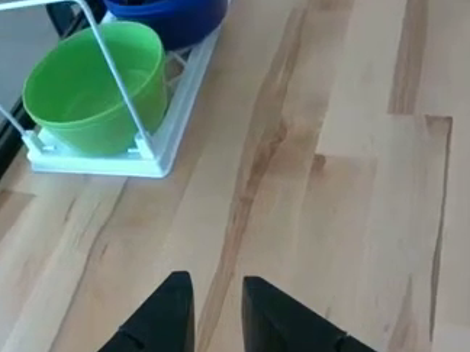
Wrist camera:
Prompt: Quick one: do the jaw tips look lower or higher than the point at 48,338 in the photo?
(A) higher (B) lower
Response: A

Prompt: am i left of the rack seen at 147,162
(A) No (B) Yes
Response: A

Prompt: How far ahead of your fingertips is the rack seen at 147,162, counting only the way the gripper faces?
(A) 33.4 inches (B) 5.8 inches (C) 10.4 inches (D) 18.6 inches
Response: C

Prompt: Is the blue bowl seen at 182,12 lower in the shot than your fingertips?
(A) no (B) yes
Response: A

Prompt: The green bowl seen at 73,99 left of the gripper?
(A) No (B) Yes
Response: B

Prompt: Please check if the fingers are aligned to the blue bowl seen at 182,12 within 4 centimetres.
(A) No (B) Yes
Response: A

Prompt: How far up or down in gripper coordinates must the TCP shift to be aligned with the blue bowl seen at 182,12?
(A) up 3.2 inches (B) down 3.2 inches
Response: A

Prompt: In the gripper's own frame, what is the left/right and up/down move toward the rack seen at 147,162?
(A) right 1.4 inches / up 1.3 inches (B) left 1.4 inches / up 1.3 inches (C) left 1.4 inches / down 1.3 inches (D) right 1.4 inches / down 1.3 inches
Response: C

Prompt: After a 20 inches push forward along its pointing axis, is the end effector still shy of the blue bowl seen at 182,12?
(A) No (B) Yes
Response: A

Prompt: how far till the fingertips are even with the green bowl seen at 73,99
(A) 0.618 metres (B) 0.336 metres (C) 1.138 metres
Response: B

